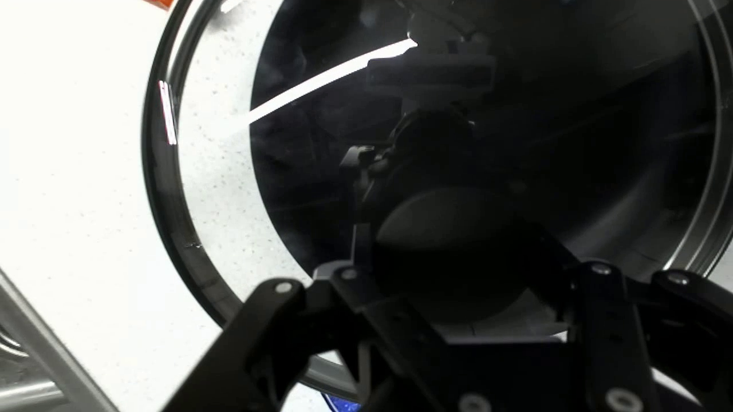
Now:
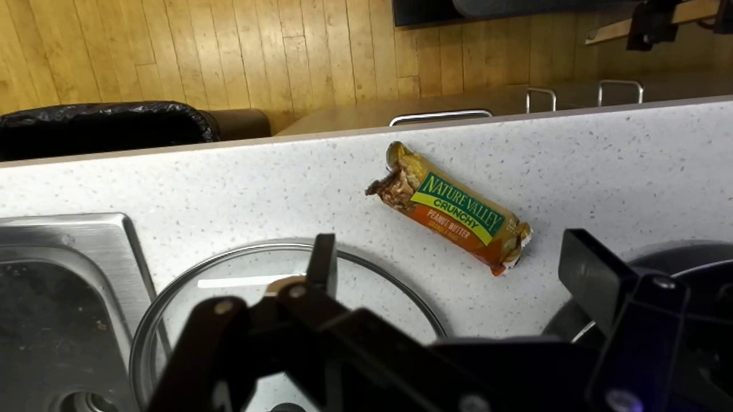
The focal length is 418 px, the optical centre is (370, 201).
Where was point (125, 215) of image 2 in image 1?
out of view
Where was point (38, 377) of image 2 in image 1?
out of view
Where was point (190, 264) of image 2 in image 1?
out of view
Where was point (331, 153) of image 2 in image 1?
out of view
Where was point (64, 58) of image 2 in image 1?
out of view
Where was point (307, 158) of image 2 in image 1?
out of view
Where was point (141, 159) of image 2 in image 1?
out of view
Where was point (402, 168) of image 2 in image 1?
out of view
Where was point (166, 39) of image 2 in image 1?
out of view
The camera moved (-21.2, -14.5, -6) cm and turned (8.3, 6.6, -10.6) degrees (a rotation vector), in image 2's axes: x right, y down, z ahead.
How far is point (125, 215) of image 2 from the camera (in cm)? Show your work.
Match in image 1: out of view, so can't triangulate
Depth by eye ≈ 32.8 cm
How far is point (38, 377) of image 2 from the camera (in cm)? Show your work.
Match in image 1: out of view, so can't triangulate
Depth by eye ≈ 53.7 cm
